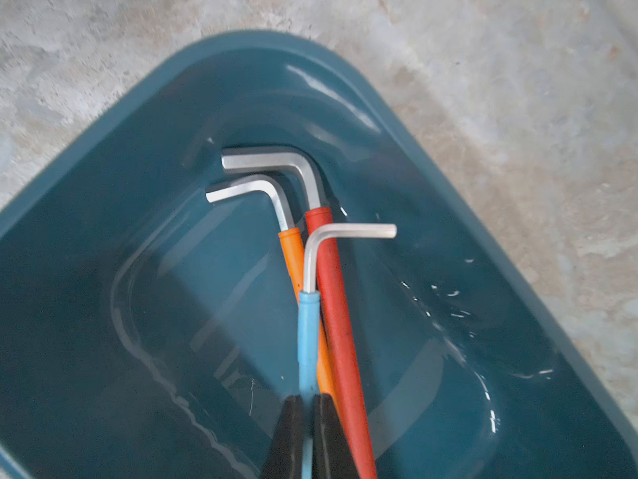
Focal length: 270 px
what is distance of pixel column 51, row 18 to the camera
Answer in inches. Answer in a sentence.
The camera sees pixel column 51, row 18 at a depth of 5.9 inches.
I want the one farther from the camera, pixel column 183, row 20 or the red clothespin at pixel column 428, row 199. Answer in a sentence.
There isn't a red clothespin in this view.
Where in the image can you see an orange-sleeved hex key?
column 292, row 249
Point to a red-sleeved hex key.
column 342, row 331
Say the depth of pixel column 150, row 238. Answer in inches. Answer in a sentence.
The distance from the camera to pixel column 150, row 238 is 5.4 inches.
